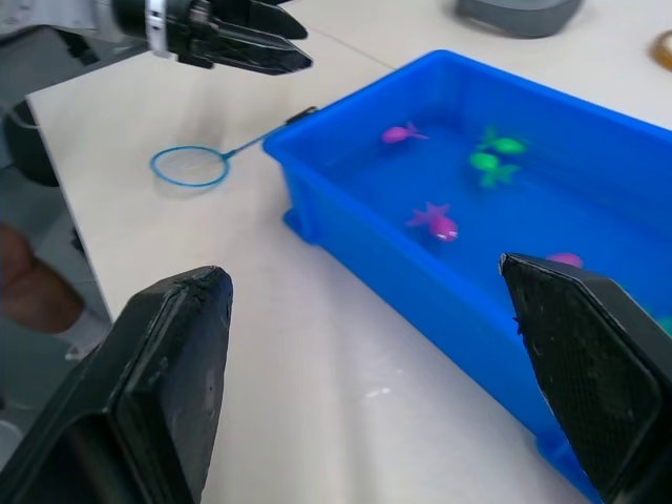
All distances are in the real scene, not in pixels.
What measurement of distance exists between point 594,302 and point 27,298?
3.322 feet

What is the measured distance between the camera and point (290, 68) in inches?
12.17

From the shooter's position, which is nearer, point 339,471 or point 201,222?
point 339,471

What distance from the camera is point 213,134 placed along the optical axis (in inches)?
17.63

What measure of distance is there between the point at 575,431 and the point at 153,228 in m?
0.358

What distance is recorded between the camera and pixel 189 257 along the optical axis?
0.336 metres

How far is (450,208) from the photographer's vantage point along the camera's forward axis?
0.323m

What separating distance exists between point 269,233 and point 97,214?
0.170m

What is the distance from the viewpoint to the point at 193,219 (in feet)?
1.196

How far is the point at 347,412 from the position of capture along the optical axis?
246 mm

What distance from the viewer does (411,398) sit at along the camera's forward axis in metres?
0.248

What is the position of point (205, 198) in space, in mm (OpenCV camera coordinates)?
(-120, -44, 381)

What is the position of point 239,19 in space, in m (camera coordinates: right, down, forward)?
(-0.077, -0.184, 0.331)

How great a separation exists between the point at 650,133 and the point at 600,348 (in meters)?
0.279

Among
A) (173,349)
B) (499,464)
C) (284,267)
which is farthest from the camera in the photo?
(284,267)

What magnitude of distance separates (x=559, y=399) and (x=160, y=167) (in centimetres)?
42.1

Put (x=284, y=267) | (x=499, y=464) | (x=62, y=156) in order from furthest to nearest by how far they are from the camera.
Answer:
(x=62, y=156) > (x=284, y=267) > (x=499, y=464)

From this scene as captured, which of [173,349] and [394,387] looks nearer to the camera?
[173,349]

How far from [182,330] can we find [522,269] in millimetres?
71

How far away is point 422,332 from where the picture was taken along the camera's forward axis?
27.1 centimetres

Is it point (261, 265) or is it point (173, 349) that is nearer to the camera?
point (173, 349)

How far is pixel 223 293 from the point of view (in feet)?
0.294

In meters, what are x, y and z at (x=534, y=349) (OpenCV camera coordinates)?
(0.041, 0.021, 0.085)
